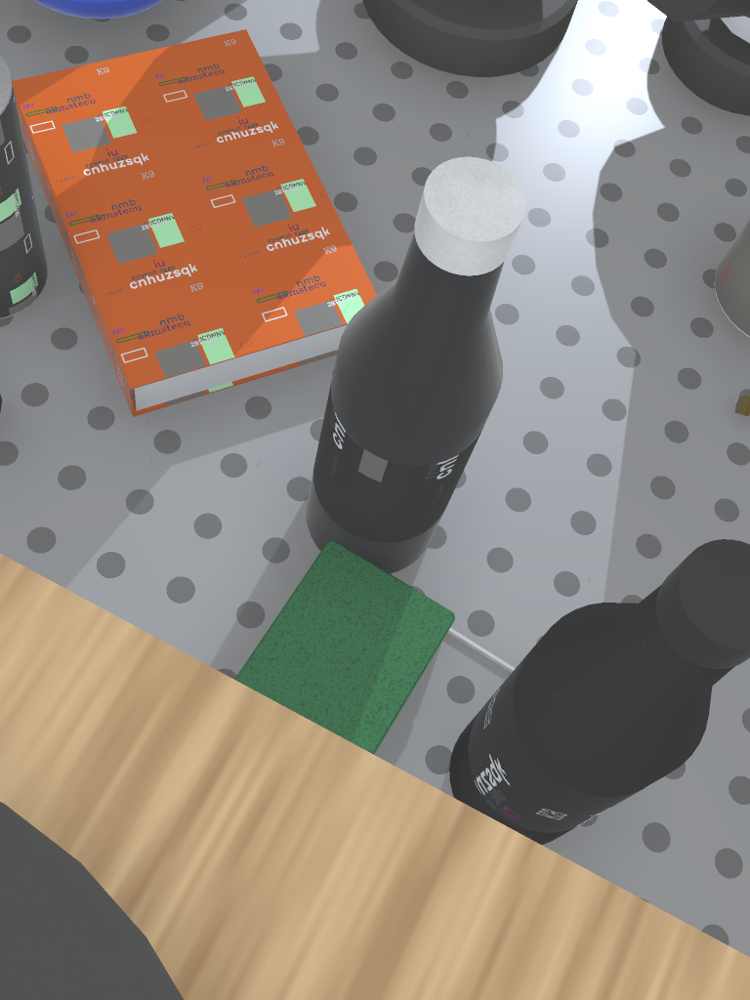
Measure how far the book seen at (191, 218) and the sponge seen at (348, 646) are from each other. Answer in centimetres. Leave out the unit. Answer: 22.3
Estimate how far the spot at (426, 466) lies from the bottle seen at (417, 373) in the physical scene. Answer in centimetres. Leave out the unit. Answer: 5.2
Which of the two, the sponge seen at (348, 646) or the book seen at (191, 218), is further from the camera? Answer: book
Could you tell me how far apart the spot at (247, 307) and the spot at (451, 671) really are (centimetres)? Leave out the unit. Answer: 19.2
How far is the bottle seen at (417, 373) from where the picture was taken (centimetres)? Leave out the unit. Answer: 40.3
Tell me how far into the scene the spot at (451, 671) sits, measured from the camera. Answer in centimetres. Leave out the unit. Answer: 53.5
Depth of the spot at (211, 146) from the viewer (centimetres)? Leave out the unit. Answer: 60.0
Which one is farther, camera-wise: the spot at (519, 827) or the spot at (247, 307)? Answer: spot at (247, 307)
